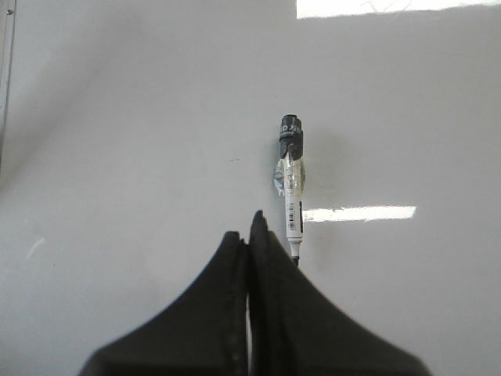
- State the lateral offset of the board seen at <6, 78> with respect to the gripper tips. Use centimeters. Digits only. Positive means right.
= -23.7
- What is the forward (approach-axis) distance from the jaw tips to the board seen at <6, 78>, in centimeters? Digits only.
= 30.0
